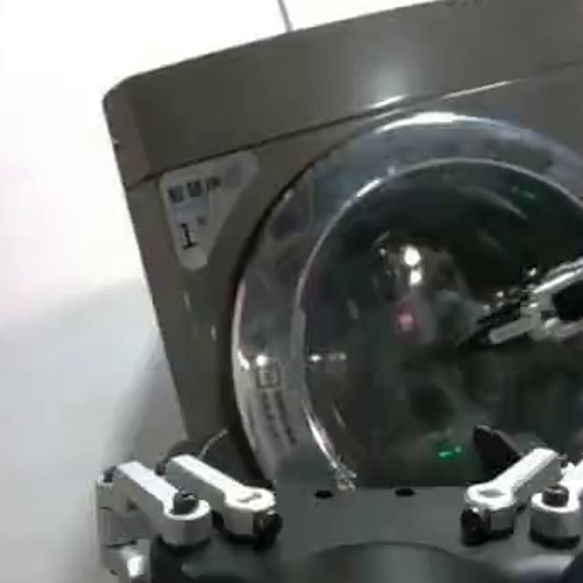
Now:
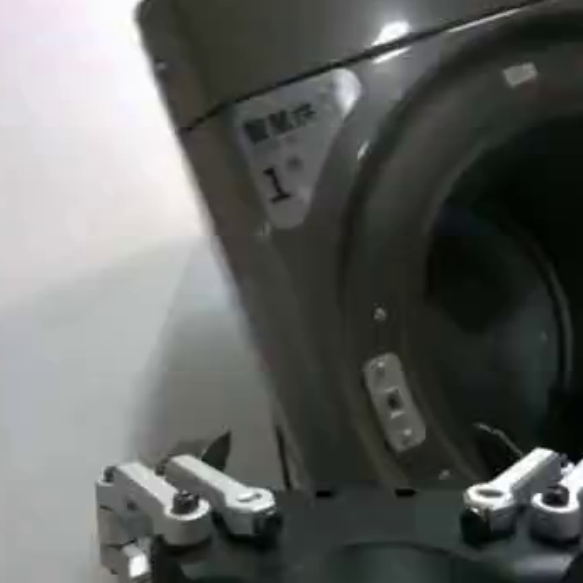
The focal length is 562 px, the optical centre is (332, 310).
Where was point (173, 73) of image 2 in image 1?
[124, 145]
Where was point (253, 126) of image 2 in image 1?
[174, 190]
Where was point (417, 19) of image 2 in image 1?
[312, 118]
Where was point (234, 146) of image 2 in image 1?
[161, 205]
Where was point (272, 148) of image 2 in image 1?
[186, 207]
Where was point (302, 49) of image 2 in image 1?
[221, 135]
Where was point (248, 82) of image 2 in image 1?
[176, 157]
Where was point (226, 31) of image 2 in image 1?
[165, 117]
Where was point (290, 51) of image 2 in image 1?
[212, 136]
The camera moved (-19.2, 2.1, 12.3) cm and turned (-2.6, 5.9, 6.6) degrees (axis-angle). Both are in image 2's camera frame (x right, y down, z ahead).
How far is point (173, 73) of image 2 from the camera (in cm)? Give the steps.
In image 1: (124, 145)
Lens distortion: small
Corrected for the turn = (124, 145) rotated by (2.6, -5.9, -6.6) degrees = (31, 139)
Parallax in x = 31 - 173 = -142 px
Pixels from centre = 31 - 332 = -301 px
Depth = (focal length * move right - pixels from centre * move ahead) / parallax = (562 * (-19.2) - (-301) * 12.3) / (-142) = (-10790.4 - (-3702.3)) / (-142) = -7088.1 / (-142) = 49.9 cm
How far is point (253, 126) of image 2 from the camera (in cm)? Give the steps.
In image 1: (174, 190)
Lens distortion: small
Corrected for the turn = (174, 190) rotated by (2.6, -5.9, -6.6) degrees = (92, 182)
Parallax in x = 92 - 253 = -161 px
Pixels from centre = 92 - 332 = -240 px
Depth = (focal length * move right - pixels from centre * move ahead) / parallax = (562 * (-19.2) - (-240) * 12.3) / (-161) = (-10790.4 - (-2952)) / (-161) = -7838.4 / (-161) = 48.7 cm
